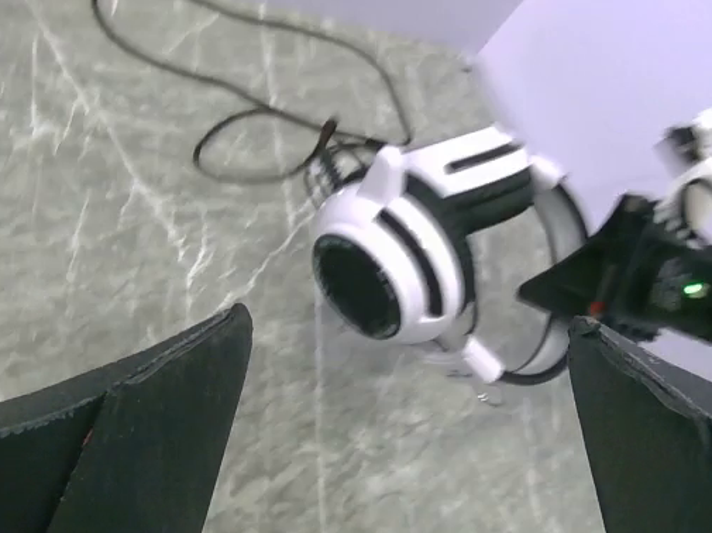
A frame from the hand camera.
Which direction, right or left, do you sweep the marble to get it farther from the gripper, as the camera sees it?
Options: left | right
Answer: left
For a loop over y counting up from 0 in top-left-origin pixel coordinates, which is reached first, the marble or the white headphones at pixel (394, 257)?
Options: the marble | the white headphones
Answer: the white headphones
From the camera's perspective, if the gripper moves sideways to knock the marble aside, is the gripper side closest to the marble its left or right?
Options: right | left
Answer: left
